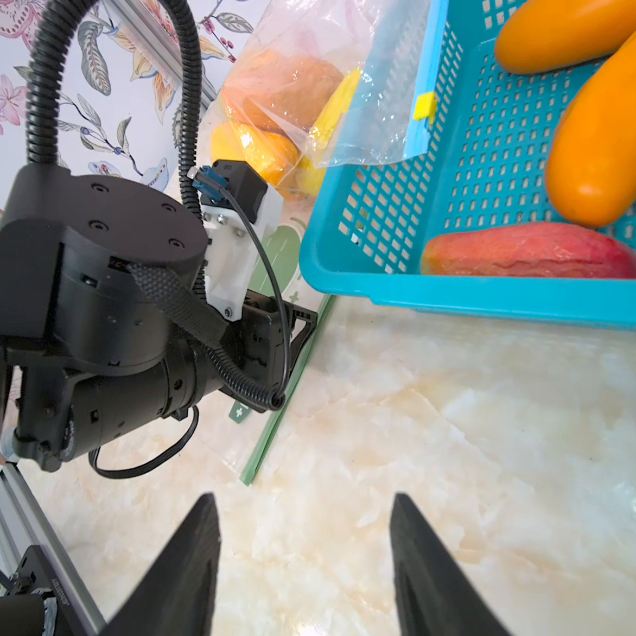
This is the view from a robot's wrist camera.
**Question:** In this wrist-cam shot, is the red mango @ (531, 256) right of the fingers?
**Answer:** Yes.

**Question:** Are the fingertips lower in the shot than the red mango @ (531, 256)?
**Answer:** Yes.

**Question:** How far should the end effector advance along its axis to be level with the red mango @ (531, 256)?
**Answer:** Roughly 14.0 centimetres.

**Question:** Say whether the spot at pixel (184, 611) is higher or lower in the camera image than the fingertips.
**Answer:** Lower.

